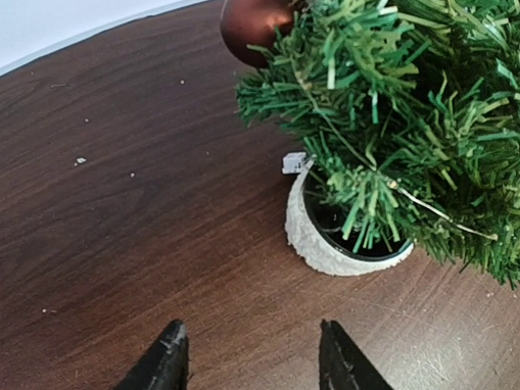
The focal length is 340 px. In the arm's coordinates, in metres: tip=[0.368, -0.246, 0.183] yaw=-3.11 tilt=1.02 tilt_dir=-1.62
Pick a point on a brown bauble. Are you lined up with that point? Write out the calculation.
Brown bauble: pixel (256, 8)
Where the gripper would land if lowered vertically: (225, 353)
Offset right in the picture ≈ -0.002 m
Offset up in the picture ≈ 0.138 m
Picture right, in the arm's axes = (cos(yaw), sin(yaw)) = (cos(-3.11), sin(-3.11)) = (-1.000, -0.032)
Picture up, in the arm's axes = (-sin(yaw), cos(yaw)) = (0.032, -1.000)
Move = offset right × picture right + offset up × picture up = -0.002 × (-1.000, -0.032) + 0.138 × (0.032, -1.000) = (0.006, -0.138) m
Goal = tip + move = (0.368, -0.246) + (0.006, -0.138) = (0.374, -0.384) m
Length of the move = √(0.006² + (-0.138)²) = 0.138 m
Lined up (within 0.02 m)? 0.138 ≥ 0.02, so no
